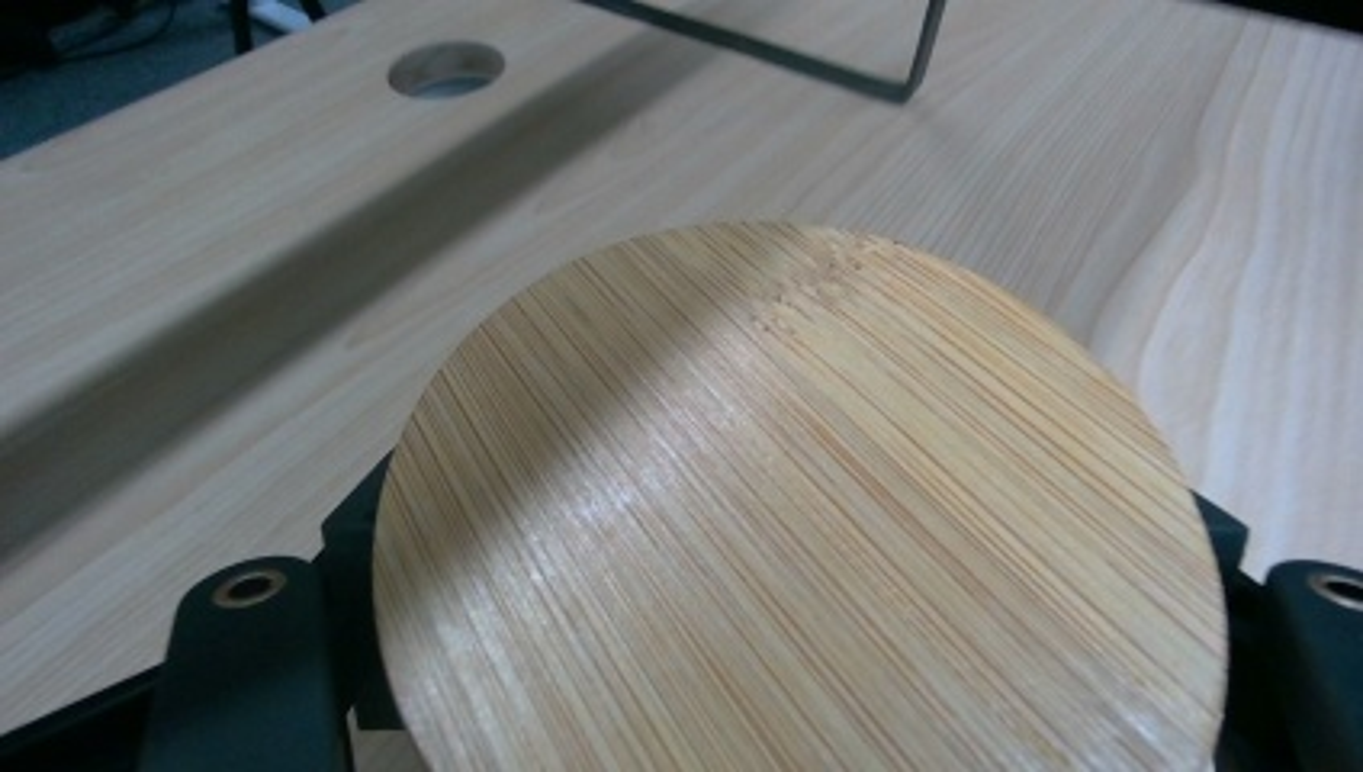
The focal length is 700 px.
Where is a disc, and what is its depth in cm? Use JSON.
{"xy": [805, 516], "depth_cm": 6.8}
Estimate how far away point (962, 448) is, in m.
0.072
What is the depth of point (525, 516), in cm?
7.0
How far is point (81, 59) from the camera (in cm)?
157.1
